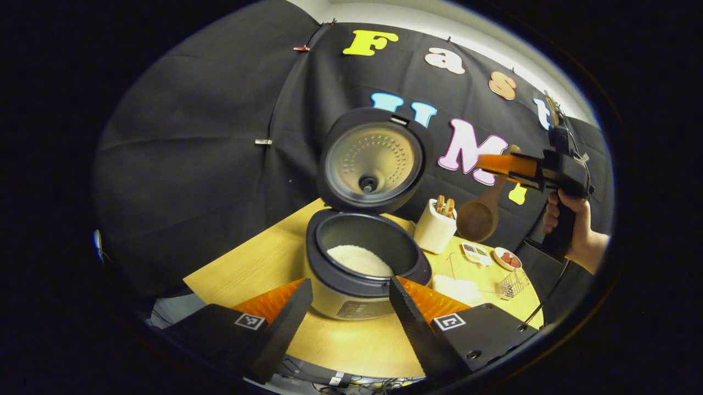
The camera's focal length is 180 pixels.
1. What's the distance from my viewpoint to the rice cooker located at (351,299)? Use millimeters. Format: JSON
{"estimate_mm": 198}
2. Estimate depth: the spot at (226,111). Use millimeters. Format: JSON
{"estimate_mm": 492}
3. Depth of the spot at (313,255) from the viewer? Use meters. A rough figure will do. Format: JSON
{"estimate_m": 0.24}
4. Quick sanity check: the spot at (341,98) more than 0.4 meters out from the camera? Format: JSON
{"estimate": true}
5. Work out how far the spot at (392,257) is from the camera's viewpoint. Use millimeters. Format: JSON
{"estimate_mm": 379}
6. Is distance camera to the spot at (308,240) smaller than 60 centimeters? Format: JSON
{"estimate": true}
